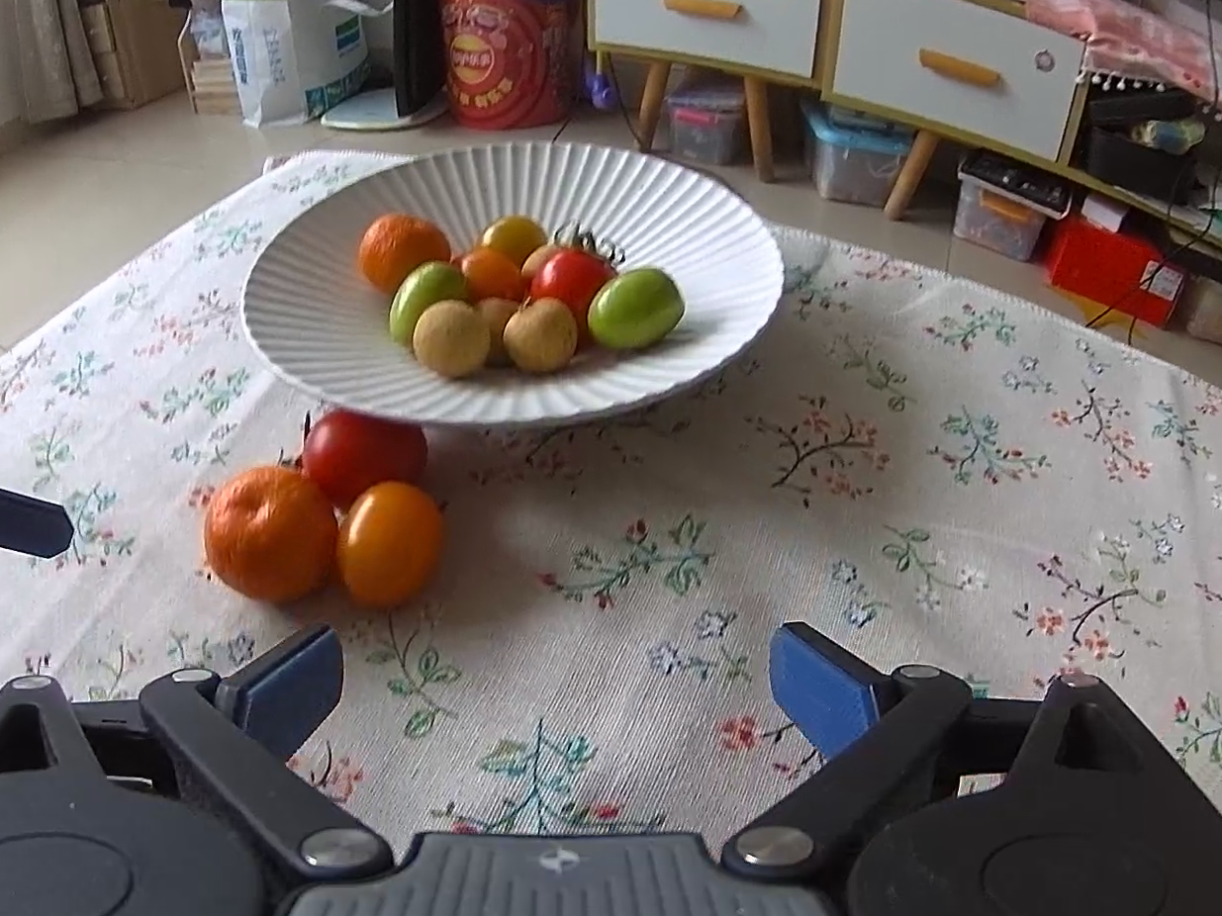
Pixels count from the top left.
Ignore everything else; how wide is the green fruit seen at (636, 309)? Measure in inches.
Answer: 1.3 inches
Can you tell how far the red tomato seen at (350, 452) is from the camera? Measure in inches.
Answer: 8.5 inches
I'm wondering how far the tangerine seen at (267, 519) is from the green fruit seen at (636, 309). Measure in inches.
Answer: 5.3 inches
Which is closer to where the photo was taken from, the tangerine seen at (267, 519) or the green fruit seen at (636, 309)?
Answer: the tangerine
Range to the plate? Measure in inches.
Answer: 10.3 inches
